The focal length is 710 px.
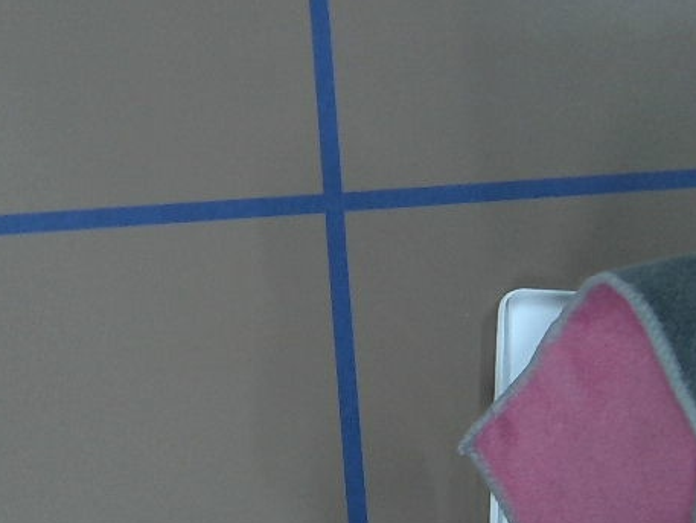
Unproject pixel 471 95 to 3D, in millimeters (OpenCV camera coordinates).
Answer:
(65, -87, 380)

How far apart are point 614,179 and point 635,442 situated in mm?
165

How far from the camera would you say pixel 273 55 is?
1.215 feet

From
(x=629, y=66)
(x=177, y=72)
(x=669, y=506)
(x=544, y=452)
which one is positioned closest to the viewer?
(x=669, y=506)

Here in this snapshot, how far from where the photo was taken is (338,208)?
36.7 cm

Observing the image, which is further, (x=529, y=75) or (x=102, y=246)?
(x=529, y=75)

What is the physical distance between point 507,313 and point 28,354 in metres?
0.24

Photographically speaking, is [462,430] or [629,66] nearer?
[462,430]

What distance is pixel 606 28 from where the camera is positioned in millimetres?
392

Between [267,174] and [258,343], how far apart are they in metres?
0.09

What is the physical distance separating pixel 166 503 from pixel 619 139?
302 mm

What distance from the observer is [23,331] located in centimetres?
34.4

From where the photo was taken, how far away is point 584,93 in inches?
15.25

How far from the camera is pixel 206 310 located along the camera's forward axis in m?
0.35

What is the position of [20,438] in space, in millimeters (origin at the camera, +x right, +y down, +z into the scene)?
(-161, 87, 339)

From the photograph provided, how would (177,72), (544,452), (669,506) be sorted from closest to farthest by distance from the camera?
(669,506), (544,452), (177,72)

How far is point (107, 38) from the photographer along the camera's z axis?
14.24 inches

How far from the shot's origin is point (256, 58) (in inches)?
14.54

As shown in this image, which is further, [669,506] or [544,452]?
[544,452]

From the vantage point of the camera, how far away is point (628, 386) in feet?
0.89

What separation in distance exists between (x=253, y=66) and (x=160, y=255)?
108 mm

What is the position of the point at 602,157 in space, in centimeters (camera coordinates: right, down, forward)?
(13.5, -5.5, 38.5)

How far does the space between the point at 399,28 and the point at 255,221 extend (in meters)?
0.13
